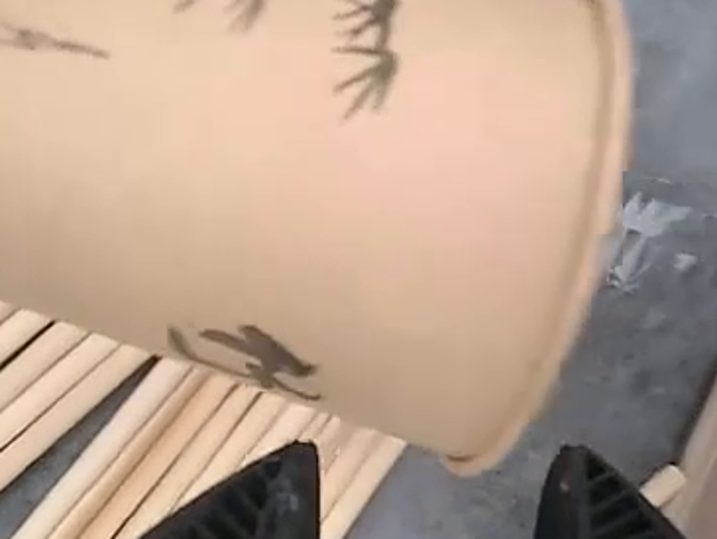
Depth of pixel (556, 494) from the viewer? 117 mm, roughly.
How far into the scene is pixel (692, 260), counting from the camera? It's 189 mm away.
Please estimate how far pixel (232, 441) lies from pixel (692, 260). It comes to 105 mm.
Is pixel (107, 510) less than 400 mm away from where the picture was taken? Reply YES or NO. YES
Quick one: depth of pixel (425, 482)? The depth is 193 mm.
How far into the scene is pixel (600, 362), counting from the camera? Close to 192 mm.
Is pixel (8, 457) less than 400 mm out from the lens? Reply YES or NO. YES
